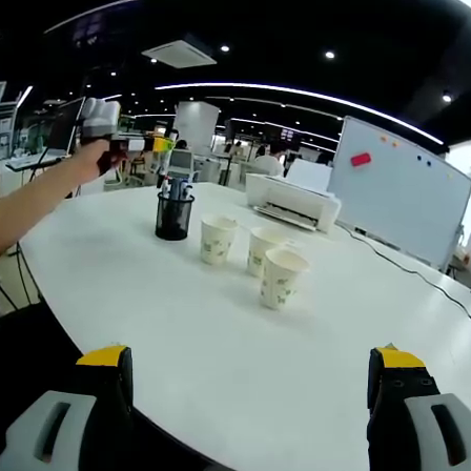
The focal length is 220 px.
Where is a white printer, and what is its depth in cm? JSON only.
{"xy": [310, 209], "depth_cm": 91.0}
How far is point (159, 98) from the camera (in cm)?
455.1
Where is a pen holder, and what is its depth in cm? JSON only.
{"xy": [172, 218], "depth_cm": 47.7}
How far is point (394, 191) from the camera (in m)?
1.00
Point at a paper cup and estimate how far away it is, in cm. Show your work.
Position in the image: (275, 291)
Endpoints: (263, 304), (291, 252)
Apparent size = sqrt((291 - 263)^2 + (304 - 252)^2) = 59 px
Real size: about 10.0 cm
Depth = focal length * real size / apparent size = 220 * 10.0 / 59 = 37.3 cm
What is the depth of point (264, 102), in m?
4.55
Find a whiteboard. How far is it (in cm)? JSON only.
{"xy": [407, 197], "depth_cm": 98.3}
